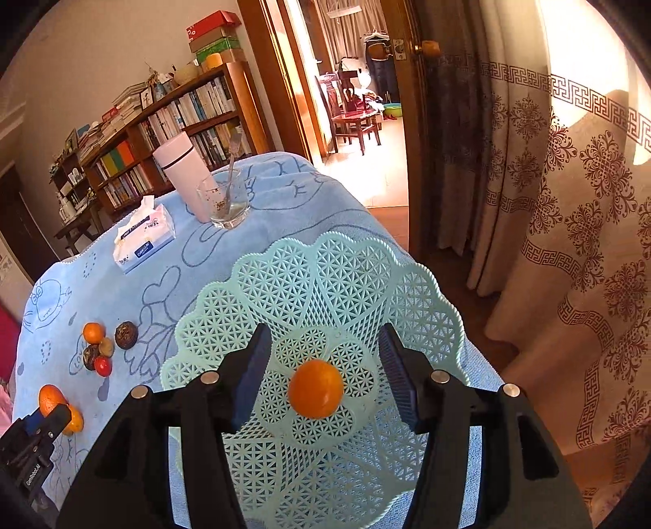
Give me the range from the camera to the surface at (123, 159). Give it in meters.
1.278 meters

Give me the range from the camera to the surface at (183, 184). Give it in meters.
0.341 meters

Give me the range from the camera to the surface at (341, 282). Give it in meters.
0.204 meters

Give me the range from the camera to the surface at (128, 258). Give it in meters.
0.344 meters

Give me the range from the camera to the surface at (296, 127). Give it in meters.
1.218 meters

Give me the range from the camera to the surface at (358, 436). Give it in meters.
0.141 meters

